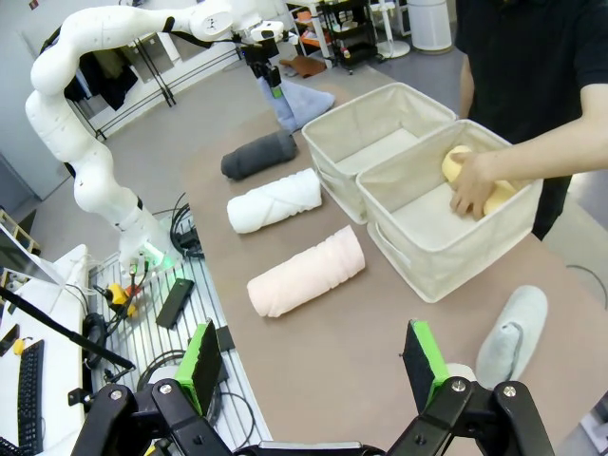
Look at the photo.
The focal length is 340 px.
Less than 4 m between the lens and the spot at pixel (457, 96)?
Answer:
yep
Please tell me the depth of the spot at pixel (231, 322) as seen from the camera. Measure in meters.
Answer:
0.653 m
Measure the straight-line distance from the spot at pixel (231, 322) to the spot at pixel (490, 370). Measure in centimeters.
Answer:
47.5 cm
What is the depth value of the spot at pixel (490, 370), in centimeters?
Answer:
44.2 cm
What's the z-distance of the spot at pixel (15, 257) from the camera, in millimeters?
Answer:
755 mm
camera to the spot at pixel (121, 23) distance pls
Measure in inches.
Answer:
23.1 in
